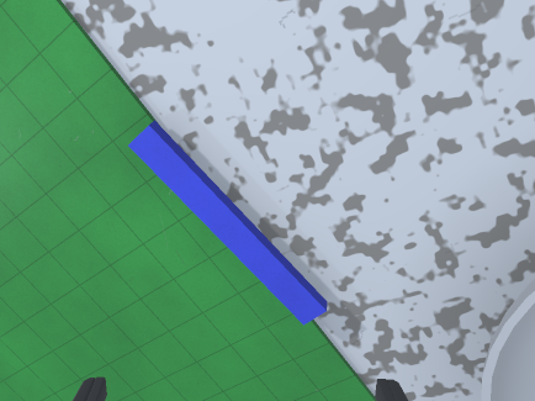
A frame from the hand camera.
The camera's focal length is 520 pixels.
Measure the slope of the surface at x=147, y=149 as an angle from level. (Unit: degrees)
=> around 0 deg
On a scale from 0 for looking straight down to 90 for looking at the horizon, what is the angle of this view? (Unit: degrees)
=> around 26 deg
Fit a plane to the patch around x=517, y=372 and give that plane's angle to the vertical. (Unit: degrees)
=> around 49 deg
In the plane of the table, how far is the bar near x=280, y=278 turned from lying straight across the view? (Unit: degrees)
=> around 48 deg
